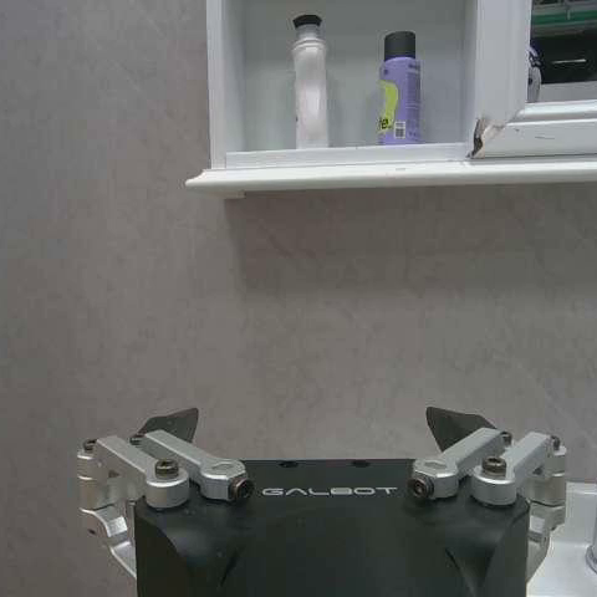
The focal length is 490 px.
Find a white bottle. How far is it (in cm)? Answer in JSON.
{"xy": [311, 81], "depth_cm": 52.6}
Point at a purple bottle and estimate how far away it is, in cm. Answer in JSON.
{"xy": [401, 88], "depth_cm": 50.2}
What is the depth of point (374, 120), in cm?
59.2
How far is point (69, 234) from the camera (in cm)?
67.5
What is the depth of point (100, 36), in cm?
62.9
